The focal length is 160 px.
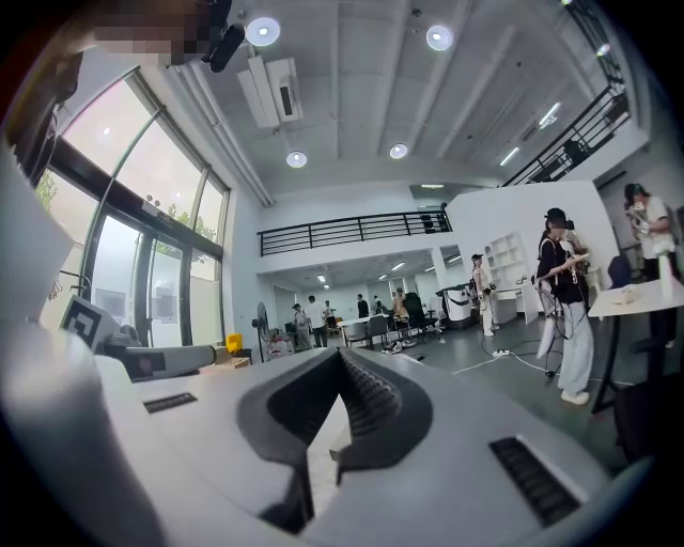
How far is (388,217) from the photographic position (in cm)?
480.5

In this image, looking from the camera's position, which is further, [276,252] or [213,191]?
[276,252]

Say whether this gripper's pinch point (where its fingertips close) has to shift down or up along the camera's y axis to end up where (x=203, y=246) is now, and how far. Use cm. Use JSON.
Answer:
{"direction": "up", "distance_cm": 49.0}

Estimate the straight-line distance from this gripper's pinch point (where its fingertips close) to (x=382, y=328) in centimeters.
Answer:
341.4

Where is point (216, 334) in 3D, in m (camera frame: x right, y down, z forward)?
(-2.515, 1.300, 2.543)

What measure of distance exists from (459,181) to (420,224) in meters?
2.752

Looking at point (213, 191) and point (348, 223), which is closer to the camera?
point (213, 191)

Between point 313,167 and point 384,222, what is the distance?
3.146 meters

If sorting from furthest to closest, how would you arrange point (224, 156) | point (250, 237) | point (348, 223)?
1. point (348, 223)
2. point (250, 237)
3. point (224, 156)

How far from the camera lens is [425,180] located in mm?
4957

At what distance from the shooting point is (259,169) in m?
4.459

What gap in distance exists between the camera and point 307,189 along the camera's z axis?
15.997ft

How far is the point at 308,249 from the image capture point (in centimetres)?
435.4

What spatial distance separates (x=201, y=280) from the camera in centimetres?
243.8

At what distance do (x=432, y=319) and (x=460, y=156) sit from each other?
20.511ft

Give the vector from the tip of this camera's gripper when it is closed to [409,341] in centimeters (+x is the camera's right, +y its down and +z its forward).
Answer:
(140.3, 149.3, 301.8)

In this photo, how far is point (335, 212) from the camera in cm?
480.3

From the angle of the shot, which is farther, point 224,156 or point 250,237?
point 250,237

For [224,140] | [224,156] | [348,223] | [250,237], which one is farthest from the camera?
[348,223]

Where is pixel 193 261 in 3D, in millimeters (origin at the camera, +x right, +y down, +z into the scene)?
(-2808, -144, 2357)

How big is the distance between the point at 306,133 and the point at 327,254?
3615mm

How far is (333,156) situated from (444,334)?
20.104ft

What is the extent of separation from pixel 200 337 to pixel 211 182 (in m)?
3.374

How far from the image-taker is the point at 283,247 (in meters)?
4.512

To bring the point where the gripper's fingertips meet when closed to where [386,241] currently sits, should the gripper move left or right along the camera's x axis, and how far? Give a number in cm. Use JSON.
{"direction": "right", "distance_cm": 118.9}

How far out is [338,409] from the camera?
0.523m

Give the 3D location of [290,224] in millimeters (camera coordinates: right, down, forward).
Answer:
(-1655, -1348, 4684)
